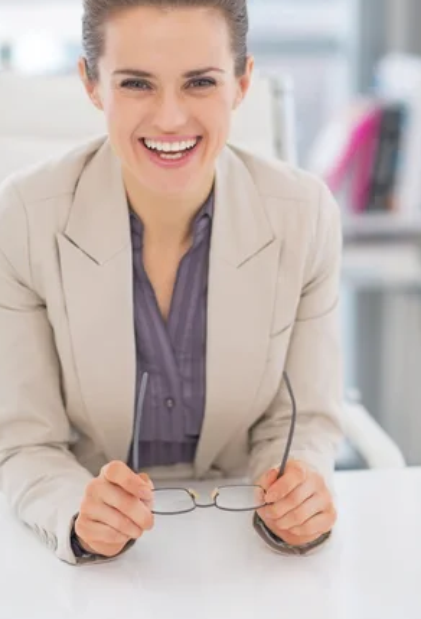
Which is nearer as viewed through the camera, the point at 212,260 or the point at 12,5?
the point at 212,260

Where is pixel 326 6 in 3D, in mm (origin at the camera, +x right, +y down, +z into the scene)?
(301, -784, 3143)

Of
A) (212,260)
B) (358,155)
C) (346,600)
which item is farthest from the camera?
(358,155)

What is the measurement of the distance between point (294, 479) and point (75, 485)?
0.24 metres

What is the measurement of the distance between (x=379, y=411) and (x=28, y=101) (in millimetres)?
1689

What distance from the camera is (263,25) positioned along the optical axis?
3.10 m

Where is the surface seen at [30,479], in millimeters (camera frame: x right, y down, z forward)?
(-190, 180, 1281)

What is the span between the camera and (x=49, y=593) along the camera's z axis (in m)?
1.08

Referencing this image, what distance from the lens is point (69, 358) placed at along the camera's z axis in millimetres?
1383

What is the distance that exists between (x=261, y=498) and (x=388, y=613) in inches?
8.1

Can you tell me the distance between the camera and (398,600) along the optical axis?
1.07m

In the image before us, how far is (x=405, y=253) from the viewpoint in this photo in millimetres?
2860

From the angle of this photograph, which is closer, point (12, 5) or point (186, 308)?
point (186, 308)

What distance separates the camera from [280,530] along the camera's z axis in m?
1.17

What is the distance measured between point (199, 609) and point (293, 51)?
7.56ft

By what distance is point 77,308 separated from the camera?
4.45ft

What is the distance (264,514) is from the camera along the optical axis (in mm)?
1184

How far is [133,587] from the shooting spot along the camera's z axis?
1094 mm

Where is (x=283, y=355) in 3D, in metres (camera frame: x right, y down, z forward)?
(0.09, 0.05, 1.42)

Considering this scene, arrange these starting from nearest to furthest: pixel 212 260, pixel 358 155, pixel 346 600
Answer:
pixel 346 600, pixel 212 260, pixel 358 155

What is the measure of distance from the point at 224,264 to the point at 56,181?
216mm

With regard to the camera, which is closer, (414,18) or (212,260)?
(212,260)

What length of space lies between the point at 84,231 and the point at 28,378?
0.58 ft
